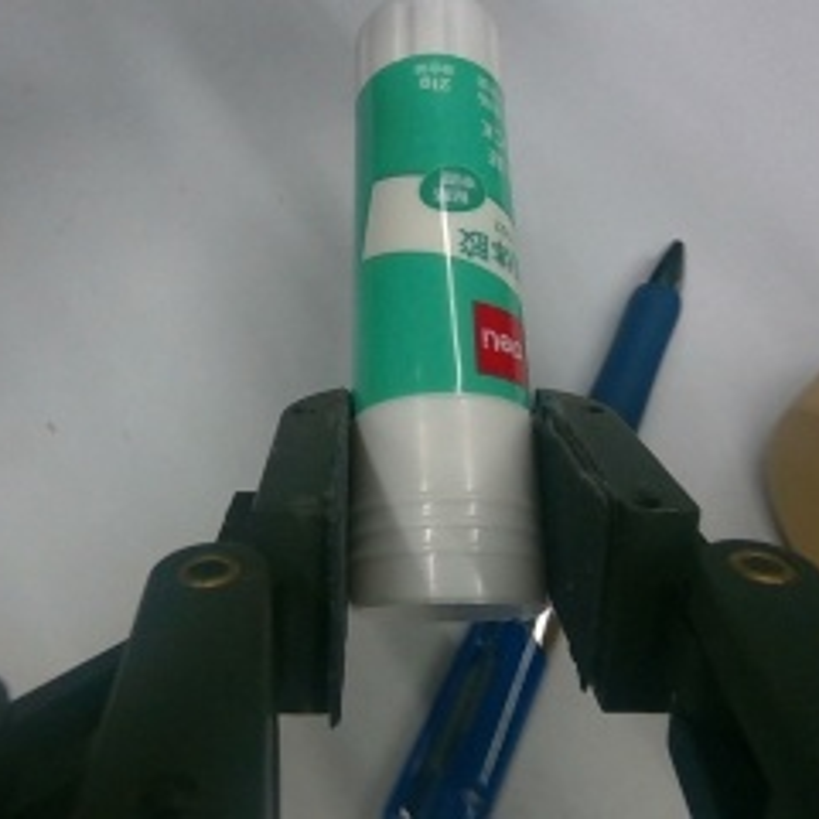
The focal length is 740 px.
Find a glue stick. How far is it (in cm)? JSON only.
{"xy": [441, 291], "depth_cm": 8.4}
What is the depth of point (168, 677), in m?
0.054
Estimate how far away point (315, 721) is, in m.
0.126
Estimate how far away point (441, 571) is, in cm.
7.4
